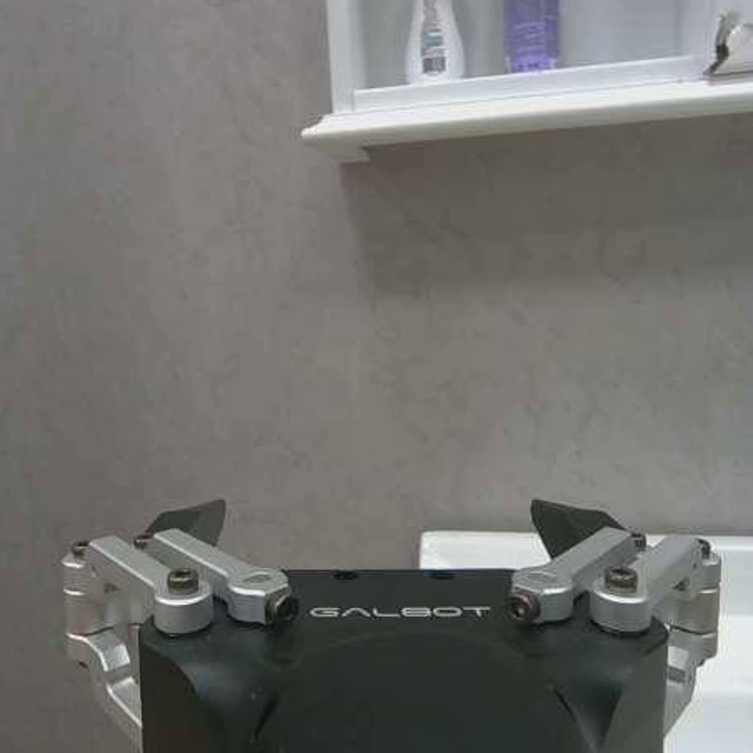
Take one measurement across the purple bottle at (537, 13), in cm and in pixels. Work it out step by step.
Real size ≈ 4.1 cm
Edges: (505, 13), (557, 13)
Size in pixels = 557 - 505 = 52 px
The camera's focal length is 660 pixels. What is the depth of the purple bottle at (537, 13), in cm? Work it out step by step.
Distance = focal length * real size / size in pixels = 660 * 4.1 / 52 = 52.0 cm
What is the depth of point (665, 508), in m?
0.626
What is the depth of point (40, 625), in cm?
81.4
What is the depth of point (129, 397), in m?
0.731
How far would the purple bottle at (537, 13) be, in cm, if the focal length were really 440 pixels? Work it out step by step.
Distance = focal length * real size / size in pixels = 440 * 4.1 / 52 = 34.7 cm
